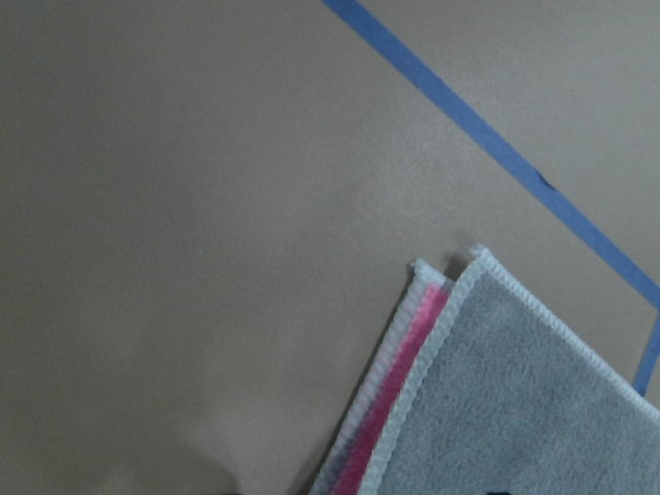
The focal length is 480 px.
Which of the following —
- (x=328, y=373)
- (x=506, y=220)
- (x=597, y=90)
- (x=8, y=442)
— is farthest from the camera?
(x=597, y=90)

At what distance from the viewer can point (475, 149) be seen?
0.618 feet

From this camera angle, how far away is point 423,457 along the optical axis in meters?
0.169

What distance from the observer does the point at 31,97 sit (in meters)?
0.131

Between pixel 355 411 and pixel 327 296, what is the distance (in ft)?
0.132

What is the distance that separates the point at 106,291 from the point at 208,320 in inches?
1.18

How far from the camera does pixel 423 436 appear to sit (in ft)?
0.556

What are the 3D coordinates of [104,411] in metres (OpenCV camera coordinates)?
(-0.063, 0.046, 0.134)

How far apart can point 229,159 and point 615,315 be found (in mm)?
180

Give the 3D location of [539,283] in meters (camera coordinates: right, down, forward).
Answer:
(0.086, 0.014, 0.197)

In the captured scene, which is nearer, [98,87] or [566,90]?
[98,87]

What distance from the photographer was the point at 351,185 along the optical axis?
0.167 metres

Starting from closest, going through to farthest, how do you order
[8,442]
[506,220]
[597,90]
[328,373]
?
1. [8,442]
2. [328,373]
3. [506,220]
4. [597,90]

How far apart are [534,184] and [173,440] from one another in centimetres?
16.6

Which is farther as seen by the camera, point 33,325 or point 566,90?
point 566,90

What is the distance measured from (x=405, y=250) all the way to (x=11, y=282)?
122mm

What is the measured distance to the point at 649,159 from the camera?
0.229 meters

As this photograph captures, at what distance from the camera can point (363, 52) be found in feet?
0.561

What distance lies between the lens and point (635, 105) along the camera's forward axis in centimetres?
22.7

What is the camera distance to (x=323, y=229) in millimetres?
162

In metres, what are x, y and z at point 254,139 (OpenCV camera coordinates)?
(-0.024, -0.035, 0.154)

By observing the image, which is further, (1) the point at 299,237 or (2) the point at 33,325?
(1) the point at 299,237

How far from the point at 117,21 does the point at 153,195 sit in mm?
52
